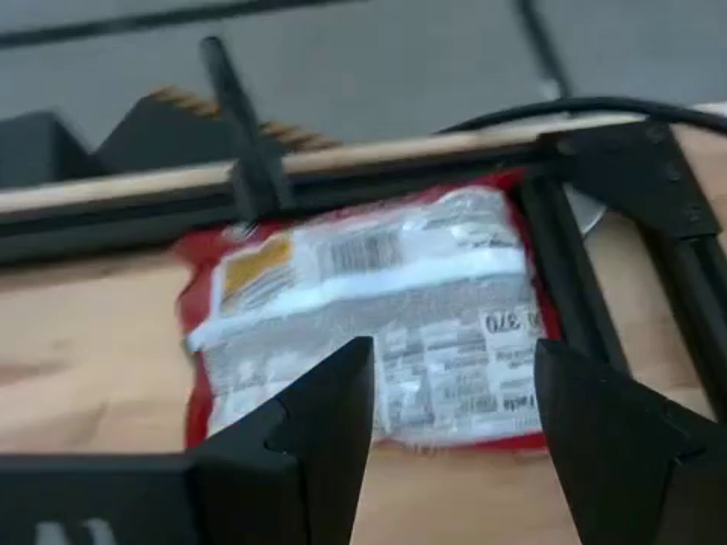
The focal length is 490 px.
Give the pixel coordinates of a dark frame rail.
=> (661, 258)
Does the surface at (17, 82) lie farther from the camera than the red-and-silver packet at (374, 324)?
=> yes
